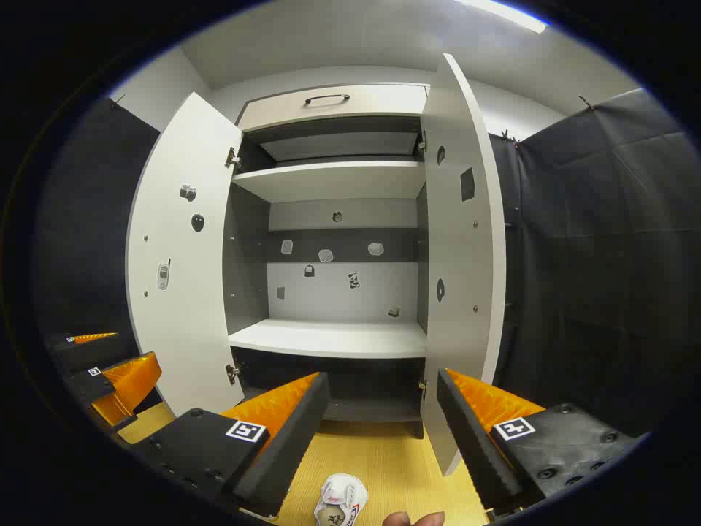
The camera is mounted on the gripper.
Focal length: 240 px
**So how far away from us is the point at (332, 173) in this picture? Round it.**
It's 52 cm away.

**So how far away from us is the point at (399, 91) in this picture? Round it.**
It's 45 cm away.

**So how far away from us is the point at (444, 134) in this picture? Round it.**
It's 29 cm away.

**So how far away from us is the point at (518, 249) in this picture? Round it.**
It's 91 cm away.

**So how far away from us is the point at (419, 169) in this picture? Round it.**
It's 47 cm away.

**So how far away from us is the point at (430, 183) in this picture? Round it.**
It's 41 cm away.

